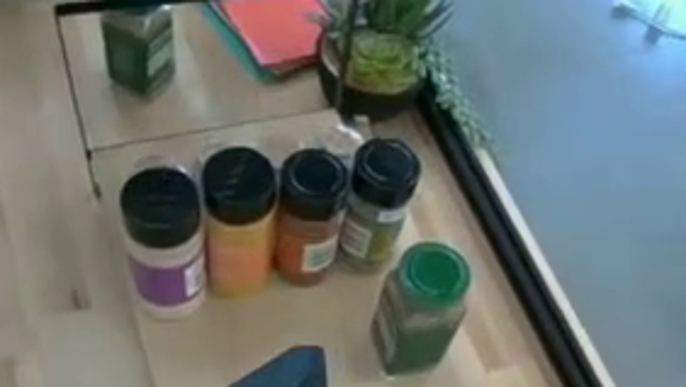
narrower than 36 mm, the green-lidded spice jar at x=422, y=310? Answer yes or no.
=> No.
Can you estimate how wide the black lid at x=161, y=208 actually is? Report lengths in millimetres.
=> I'd estimate 43 mm.
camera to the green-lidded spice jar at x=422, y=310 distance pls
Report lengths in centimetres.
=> Estimated at 47.4 cm.
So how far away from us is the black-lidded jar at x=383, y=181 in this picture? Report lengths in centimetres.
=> I'd estimate 50.7 cm.
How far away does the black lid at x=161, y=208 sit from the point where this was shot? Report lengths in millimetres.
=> 452 mm, roughly.
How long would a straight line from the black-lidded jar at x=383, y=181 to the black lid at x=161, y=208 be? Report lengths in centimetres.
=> 13.6 cm
